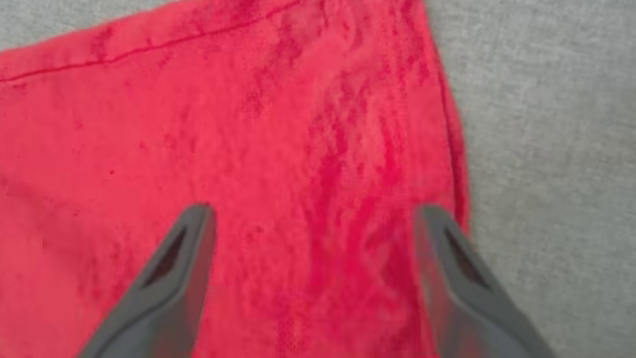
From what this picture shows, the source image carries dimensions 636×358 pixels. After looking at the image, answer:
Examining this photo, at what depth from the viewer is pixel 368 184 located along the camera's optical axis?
0.615ft

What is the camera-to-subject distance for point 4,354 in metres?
0.216

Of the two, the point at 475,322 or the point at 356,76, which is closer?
the point at 475,322

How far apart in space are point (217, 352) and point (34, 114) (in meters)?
0.134

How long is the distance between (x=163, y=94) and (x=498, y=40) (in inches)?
5.25

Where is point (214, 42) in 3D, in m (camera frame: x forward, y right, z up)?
(0.206, -0.042, 0.055)

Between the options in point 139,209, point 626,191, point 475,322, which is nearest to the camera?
point 475,322

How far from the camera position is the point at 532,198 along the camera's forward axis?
181 millimetres

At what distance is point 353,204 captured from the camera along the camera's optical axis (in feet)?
0.617

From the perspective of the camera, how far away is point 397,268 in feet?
0.599

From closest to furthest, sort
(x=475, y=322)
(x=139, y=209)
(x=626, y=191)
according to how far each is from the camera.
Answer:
(x=475, y=322), (x=626, y=191), (x=139, y=209)

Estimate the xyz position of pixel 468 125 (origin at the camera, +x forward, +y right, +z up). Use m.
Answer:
(0.188, 0.055, 0.019)

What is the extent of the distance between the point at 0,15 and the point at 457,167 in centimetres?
21.7

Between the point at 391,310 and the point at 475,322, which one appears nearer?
the point at 475,322

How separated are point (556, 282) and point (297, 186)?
9.8 centimetres

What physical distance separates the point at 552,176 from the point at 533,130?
17 millimetres

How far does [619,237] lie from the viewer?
0.176 meters

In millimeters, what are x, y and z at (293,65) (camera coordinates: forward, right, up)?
(198, -10, 44)

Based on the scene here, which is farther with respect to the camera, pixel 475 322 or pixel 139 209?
pixel 139 209

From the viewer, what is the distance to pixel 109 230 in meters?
0.213

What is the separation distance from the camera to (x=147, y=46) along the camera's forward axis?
0.211 m

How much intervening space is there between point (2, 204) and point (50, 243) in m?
0.032

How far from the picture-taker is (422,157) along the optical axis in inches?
7.27
